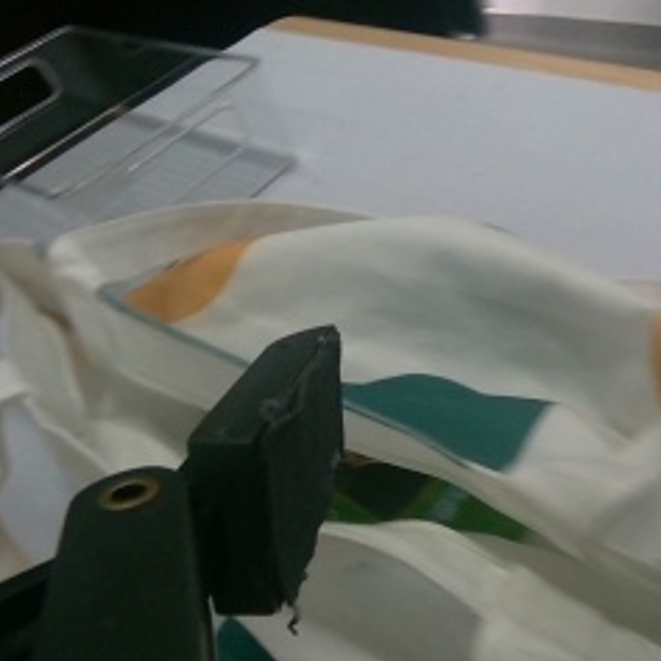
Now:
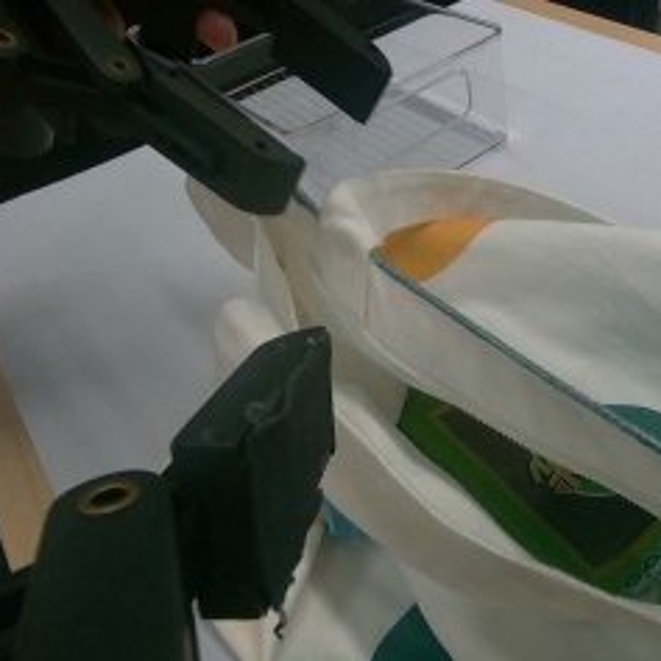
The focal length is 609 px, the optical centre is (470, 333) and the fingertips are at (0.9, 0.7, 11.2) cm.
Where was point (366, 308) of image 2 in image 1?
[110, 341]
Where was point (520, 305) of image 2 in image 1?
[294, 310]
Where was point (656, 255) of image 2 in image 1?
[393, 240]
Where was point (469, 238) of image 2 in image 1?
[235, 259]
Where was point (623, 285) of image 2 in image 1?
[373, 272]
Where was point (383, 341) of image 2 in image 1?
[134, 368]
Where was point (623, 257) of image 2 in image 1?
[364, 248]
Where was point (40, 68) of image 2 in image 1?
out of view
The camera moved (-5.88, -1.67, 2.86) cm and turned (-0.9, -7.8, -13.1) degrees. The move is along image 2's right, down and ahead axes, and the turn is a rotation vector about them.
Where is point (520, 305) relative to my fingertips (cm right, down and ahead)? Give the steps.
Same point in image 1: (294, 310)
Lens distortion: small
Without the rotation = (294, 310) rotated by (0.9, 7.8, 13.1) degrees = (391, 272)
Shift in x = 391 − 520 = -129 px
Pixels from centre = 391 − 470 = -79 px
Depth = (focal length × move right − pixels from centre × move ahead) ÷ shift = (609 × (-5.88) − (-79) × 2.86) ÷ (-129) = (-3580.92 − (-225.94)) ÷ (-129) = -3354.98 ÷ (-129) = 26.0 cm
Right of the camera = (x − centre x) × depth ÷ focal length = (520 − 470) × 26.0 ÷ 609 = 2.1 cm
Down from the camera = (y − centre y) × depth ÷ focal length = (305 − 333) × 26.0 ÷ 609 = -1.2 cm
From the fingertips = (right, down, depth) − fingertips = (2.1, -1.2, 26.0) − (0.9, 0.7, 11.2) = (1.2, -1.9, 14.8) cm
Between the fingers? no
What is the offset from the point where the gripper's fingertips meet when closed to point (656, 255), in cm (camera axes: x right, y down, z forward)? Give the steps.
Same point in image 1: (393, 240)
Lens distortion: small
Without the rotation = (393, 240) rotated by (0.9, 7.8, 13.1) degrees = (500, 225)
Shift in x = 500 − 656 = -156 px
Pixels from centre = 500 − 470 = 30 px
Depth = (focal length × move right − pixels from centre × move ahead) ÷ shift = (609 × (-5.88) − 30 × 2.86) ÷ (-156) = (-3580.92 − 85.8) ÷ (-156) = -3666.72 ÷ (-156) = 23.5 cm
Right of the camera = (x − centre x) × depth ÷ focal length = (656 − 470) × 23.5 ÷ 609 = 7.2 cm
Down from the camera = (y − centre y) × depth ÷ focal length = (255 − 333) × 23.5 ÷ 609 = -3.0 cm
From the fingertips = (right, down, depth) − fingertips = (7.2, -3.0, 23.5) − (0.9, 0.7, 11.2) = (6.3, -3.7, 12.3) cm
Between the fingers? no
